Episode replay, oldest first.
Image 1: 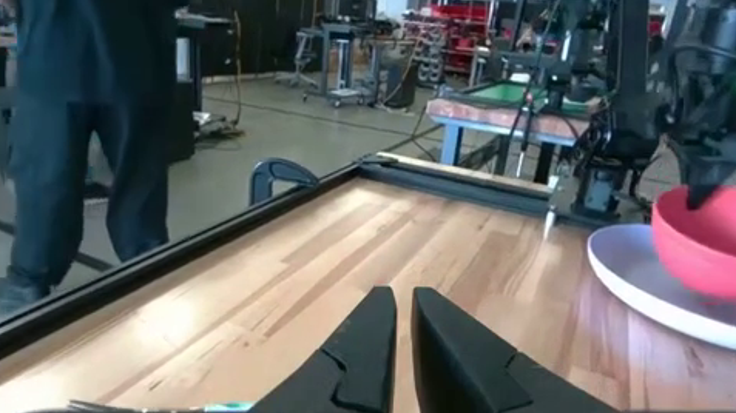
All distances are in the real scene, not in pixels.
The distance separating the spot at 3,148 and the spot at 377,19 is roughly 10.9 ft.
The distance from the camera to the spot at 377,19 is 15.9 ft.
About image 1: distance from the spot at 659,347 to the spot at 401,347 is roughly 0.8 ft
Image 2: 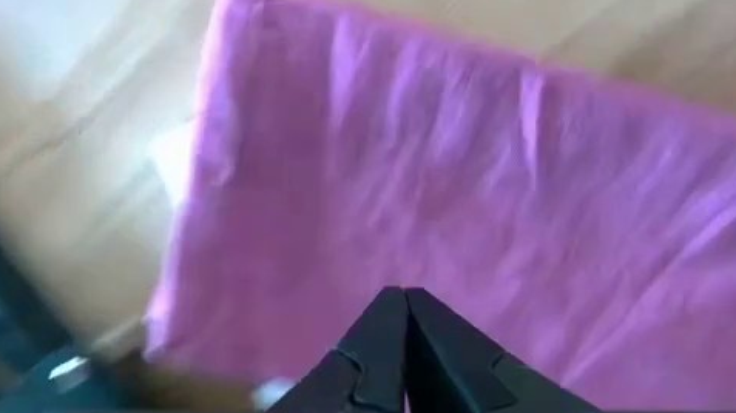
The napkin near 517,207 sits 0.5 ft from the camera.
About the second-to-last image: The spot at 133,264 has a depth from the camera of 1.5 ft.
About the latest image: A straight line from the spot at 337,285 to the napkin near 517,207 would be 0.2 ft long.
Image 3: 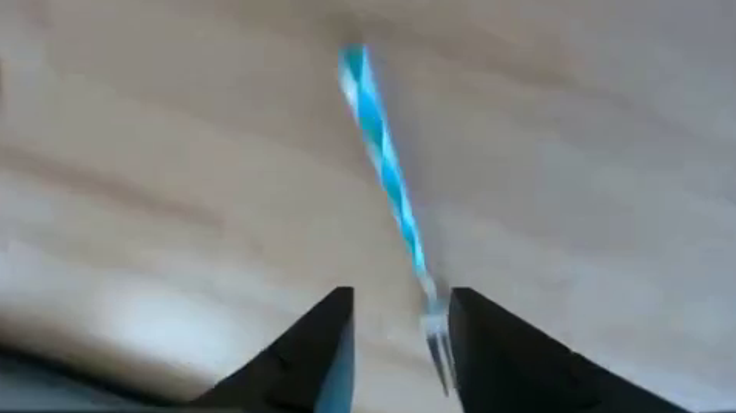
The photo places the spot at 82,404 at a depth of 1.0 ft.
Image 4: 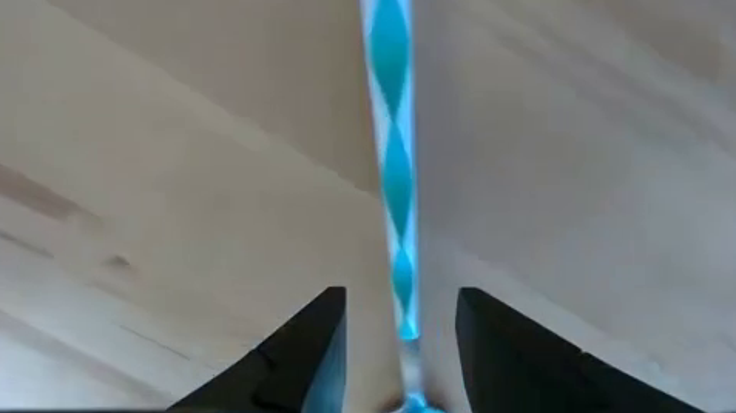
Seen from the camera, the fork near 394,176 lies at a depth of 0.4 ft.
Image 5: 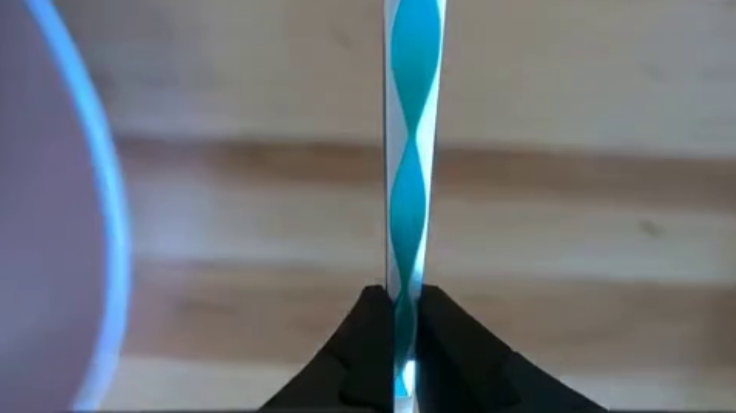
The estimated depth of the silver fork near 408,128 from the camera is 0.3 ft.
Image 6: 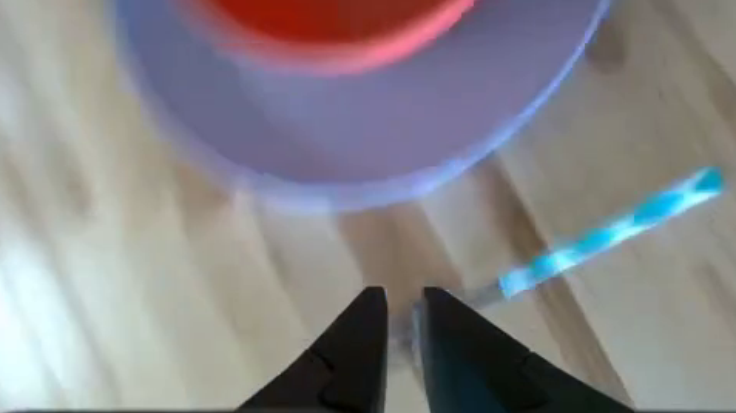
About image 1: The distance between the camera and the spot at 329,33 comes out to 16.0 ft.
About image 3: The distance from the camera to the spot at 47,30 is 0.7 ft.
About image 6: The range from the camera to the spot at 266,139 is 0.8 ft.
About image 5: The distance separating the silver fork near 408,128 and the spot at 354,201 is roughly 0.3 ft.
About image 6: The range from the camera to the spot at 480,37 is 0.8 ft.
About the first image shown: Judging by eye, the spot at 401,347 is 1.3 ft from the camera.
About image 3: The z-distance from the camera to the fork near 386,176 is 0.7 ft.
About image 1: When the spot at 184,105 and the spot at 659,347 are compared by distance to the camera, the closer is the spot at 659,347.
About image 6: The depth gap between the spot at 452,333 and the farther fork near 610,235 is 0.5 ft.
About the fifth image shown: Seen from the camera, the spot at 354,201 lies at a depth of 0.5 ft.
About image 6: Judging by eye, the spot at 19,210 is 1.1 ft from the camera.
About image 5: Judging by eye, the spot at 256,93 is 0.5 ft from the camera.
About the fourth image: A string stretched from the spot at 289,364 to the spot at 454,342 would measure 0.3 ft.
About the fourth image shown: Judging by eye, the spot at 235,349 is 0.5 ft from the camera.
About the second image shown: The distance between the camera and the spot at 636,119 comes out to 0.4 ft.
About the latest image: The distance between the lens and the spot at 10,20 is 1.1 ft.
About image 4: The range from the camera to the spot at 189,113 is 0.4 ft.
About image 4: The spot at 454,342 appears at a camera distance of 0.5 ft.
